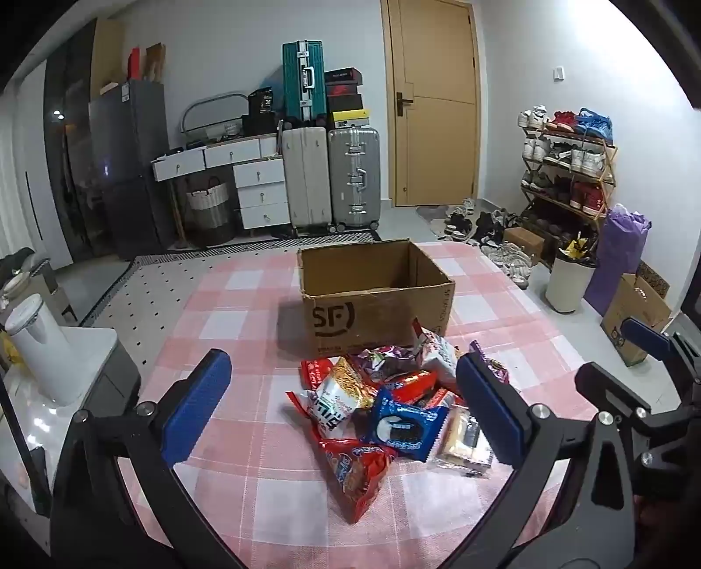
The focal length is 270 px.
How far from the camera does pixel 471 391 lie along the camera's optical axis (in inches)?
3.91

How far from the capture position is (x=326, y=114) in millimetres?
2094

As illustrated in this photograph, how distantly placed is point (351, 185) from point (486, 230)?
128.4 centimetres

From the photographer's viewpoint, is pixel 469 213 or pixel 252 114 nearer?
pixel 252 114

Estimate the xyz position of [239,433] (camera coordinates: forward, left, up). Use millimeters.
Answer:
(356, 164, -241)

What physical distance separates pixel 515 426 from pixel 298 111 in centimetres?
246.6

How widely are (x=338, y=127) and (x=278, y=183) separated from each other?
739mm

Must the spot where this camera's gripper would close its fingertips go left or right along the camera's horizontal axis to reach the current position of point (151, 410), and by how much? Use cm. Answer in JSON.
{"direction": "left", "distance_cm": 6.4}

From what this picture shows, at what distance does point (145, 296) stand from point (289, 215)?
4.753 ft

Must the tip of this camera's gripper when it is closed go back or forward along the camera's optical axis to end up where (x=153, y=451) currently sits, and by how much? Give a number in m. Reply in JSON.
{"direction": "back", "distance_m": 0.080}

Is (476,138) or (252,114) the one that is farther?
(476,138)

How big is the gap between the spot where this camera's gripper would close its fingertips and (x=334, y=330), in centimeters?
30.8

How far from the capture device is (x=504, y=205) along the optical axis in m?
2.702

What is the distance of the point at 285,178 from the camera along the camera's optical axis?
221.5 centimetres

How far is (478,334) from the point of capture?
1.760 feet

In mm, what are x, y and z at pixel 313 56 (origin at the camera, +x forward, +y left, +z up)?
(1745, 268, 1930)

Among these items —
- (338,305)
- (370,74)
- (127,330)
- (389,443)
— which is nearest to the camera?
(389,443)

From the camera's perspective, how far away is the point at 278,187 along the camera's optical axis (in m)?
2.233

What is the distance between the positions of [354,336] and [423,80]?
9.812ft

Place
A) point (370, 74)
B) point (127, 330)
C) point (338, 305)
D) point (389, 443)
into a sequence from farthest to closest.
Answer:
point (370, 74)
point (127, 330)
point (338, 305)
point (389, 443)

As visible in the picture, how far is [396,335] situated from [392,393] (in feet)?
0.468

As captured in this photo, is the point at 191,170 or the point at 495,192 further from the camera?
the point at 495,192

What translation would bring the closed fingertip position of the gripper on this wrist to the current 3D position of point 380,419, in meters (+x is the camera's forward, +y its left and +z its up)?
(0.172, -0.044, -0.136)

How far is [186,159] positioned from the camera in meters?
1.761

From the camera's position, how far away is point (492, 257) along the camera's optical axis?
5.950 ft

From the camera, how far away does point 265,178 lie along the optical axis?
2.161 metres

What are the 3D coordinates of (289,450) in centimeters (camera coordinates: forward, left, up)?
(33.6, 8.0, -24.8)
